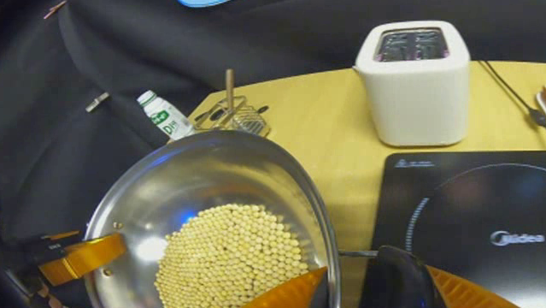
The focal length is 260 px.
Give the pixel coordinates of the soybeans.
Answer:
(227,260)

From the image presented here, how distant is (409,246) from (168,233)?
0.834ft

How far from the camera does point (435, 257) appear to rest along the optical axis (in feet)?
0.546

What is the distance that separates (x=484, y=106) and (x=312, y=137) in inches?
11.53

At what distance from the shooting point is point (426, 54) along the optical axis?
220 mm

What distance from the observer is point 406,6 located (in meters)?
0.475

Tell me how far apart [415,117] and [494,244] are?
184 millimetres

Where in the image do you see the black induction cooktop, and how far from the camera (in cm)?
[508, 230], 14.1 cm

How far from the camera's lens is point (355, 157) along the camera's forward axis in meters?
0.360

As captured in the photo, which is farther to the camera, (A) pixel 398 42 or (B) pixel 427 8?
(B) pixel 427 8

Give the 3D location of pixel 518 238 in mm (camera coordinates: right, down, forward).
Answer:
(199, 79, 131)

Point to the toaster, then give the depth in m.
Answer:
[416,81], 0.223 m

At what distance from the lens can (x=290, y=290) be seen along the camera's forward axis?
10.8 centimetres

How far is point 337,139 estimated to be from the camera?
408mm

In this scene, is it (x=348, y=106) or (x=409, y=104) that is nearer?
(x=409, y=104)

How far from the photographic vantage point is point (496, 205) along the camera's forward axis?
16.5 cm

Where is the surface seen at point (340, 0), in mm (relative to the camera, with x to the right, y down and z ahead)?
(117, -461, 540)

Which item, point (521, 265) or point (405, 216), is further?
point (405, 216)

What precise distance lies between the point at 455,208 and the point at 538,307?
0.140 meters

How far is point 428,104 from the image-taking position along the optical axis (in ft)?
0.789
